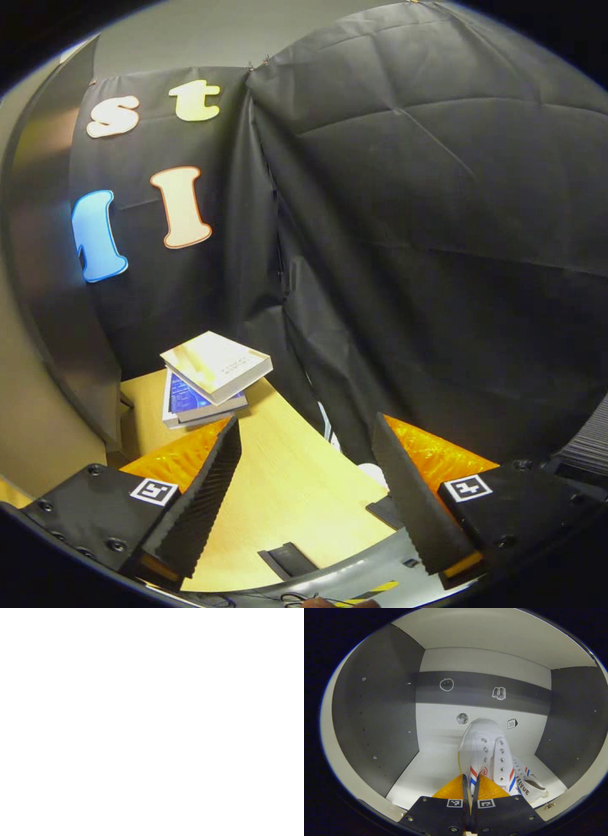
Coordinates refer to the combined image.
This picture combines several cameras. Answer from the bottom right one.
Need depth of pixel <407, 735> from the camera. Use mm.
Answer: 260 mm.
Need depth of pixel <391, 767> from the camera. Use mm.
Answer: 171 mm.
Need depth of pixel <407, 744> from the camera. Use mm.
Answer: 259 mm.
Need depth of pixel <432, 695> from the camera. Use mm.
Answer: 291 mm.
